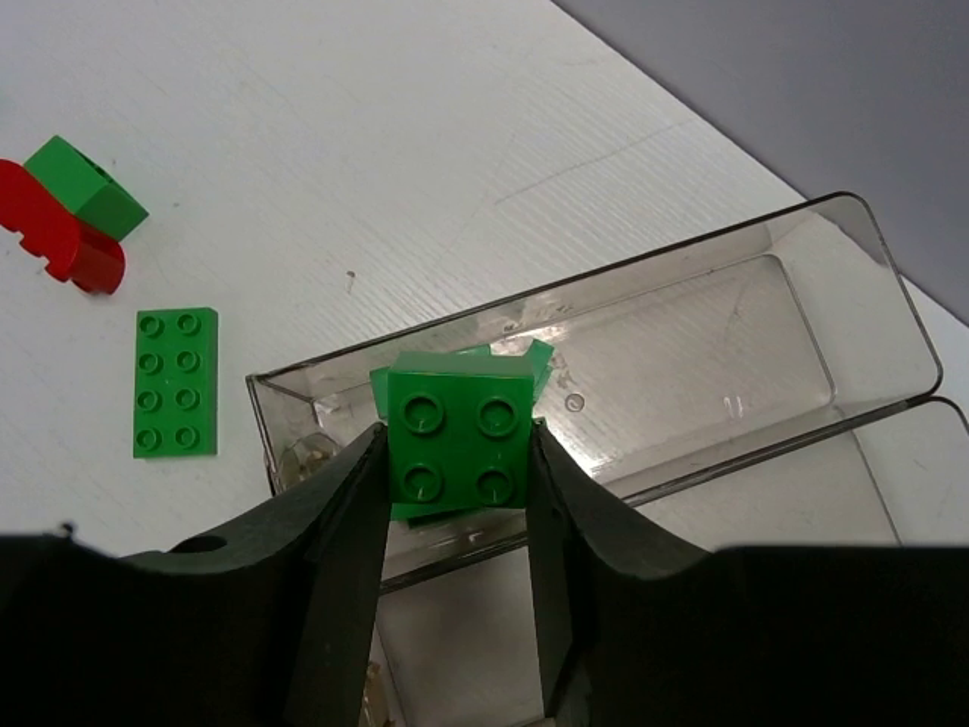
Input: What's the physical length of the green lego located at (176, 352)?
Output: ~6.3 centimeters
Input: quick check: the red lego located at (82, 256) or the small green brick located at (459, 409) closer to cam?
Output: the small green brick
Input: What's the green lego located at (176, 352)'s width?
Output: ~3.4 centimeters
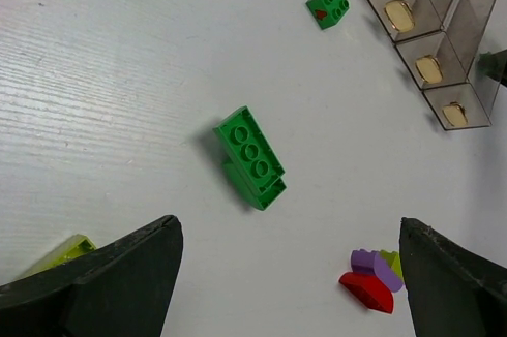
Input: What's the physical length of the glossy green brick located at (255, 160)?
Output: ~6.4 centimeters
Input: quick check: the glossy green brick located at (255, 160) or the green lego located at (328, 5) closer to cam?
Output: the glossy green brick
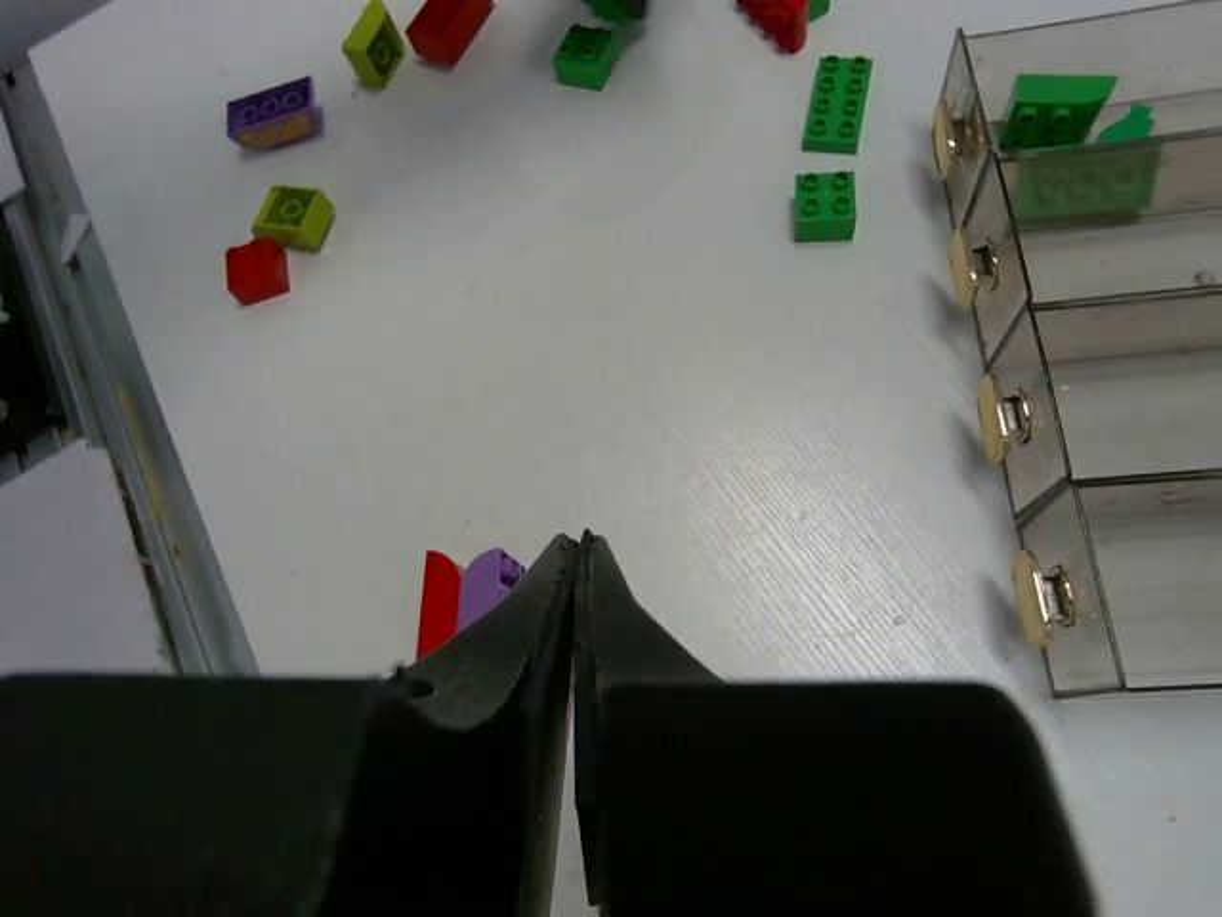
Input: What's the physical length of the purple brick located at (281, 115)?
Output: ~6.3 centimeters
